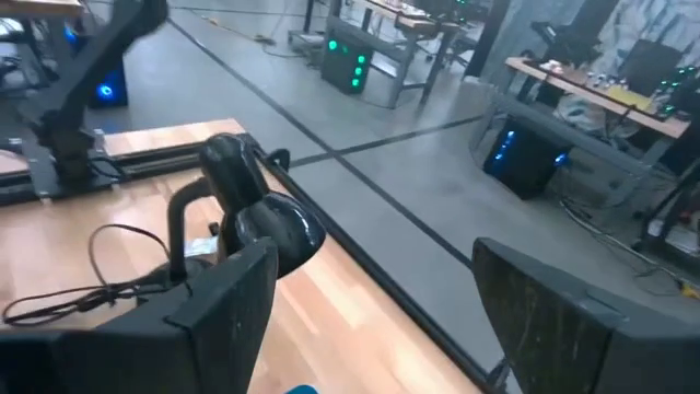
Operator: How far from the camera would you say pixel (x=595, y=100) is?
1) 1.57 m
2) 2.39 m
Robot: 2)
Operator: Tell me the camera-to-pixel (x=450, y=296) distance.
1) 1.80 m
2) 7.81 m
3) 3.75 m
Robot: 1)
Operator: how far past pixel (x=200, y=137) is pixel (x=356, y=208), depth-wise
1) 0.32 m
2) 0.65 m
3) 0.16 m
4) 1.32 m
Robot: 4)
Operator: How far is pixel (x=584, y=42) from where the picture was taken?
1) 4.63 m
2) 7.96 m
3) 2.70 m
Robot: 3)
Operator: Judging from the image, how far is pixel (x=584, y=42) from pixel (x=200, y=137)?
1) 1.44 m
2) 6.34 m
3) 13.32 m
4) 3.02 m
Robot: 4)
